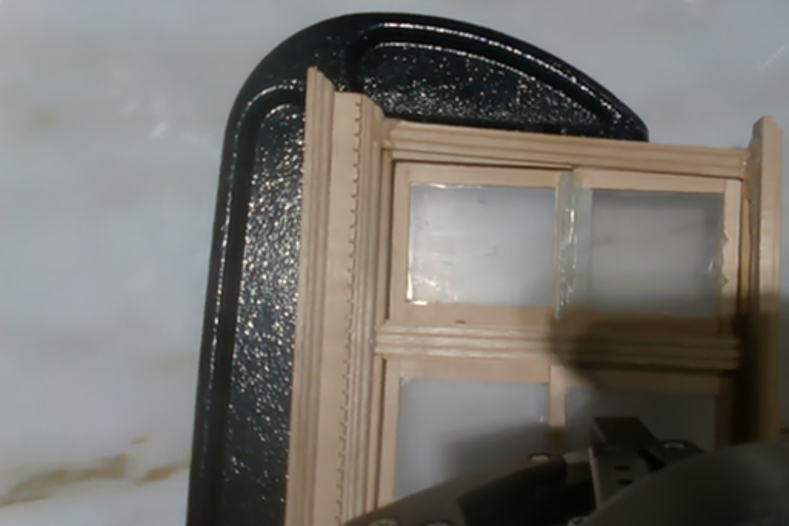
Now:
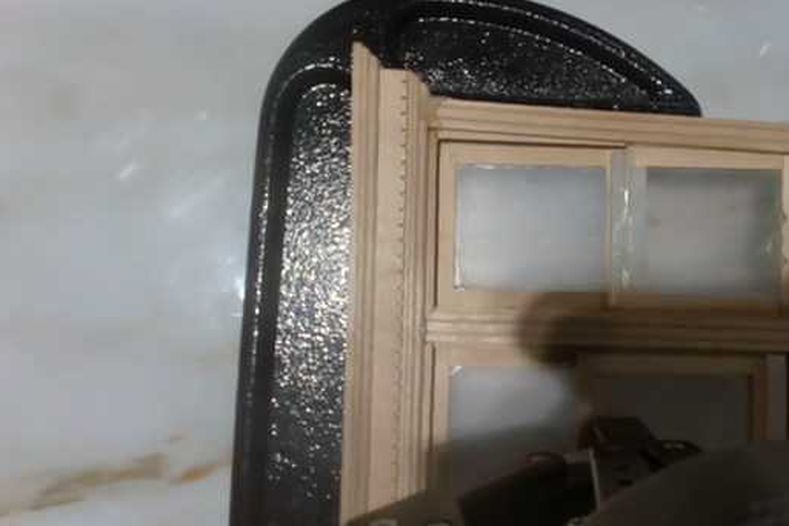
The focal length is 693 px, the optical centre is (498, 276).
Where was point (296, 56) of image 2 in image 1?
[260, 78]
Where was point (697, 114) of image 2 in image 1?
[643, 139]
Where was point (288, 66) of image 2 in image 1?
[253, 88]
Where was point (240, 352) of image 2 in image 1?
[200, 360]
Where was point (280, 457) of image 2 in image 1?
[236, 461]
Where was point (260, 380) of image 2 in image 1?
[218, 387]
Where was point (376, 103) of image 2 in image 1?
[329, 125]
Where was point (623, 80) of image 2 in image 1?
[575, 105]
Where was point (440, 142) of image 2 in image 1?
[395, 161]
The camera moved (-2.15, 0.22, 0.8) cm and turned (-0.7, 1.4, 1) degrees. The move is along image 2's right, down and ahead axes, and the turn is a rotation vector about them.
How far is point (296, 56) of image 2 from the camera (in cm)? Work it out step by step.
Match in image 1: (260, 78)
Lens distortion: small
With the camera's turn undone = (260, 78) rotated by (0.7, -1.4, -1) degrees = (236, 71)
Parallax in x = 236 - 296 = -60 px
Pixels from centre = 236 - 498 = -262 px
Depth = (focal length · move right - pixels from centre · move ahead) / parallax = (693 · (-2.15) - (-262) · 0.8) / (-60) = (-1489.95 - (-209.6)) / (-60) = -1280.35 / (-60) = 21.3 cm
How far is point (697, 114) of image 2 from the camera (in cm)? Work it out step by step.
Match in image 1: (643, 139)
Lens distortion: small
With the camera's turn undone = (643, 139) rotated by (0.7, -1.4, -1) degrees = (623, 128)
Parallax in x = 623 - 697 = -74 px
Pixels from centre = 623 - 498 = 125 px
Depth = (focal length · move right - pixels from centre · move ahead) / parallax = (693 · (-2.15) - 125 · 0.8) / (-74) = (-1489.95 - 100) / (-74) = -1589.95 / (-74) = 21.5 cm
